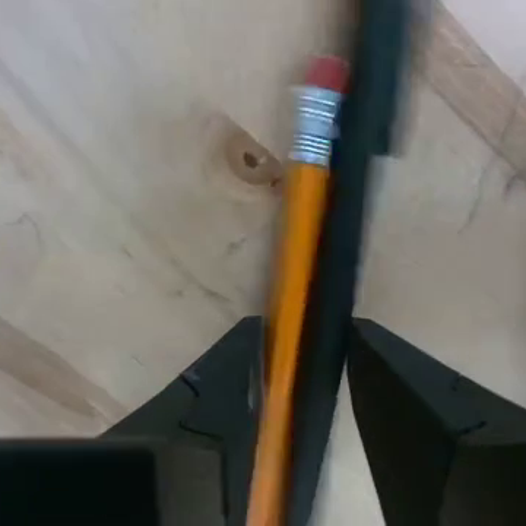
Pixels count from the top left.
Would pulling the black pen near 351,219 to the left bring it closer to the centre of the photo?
yes
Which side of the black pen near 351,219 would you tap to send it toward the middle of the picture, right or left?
right
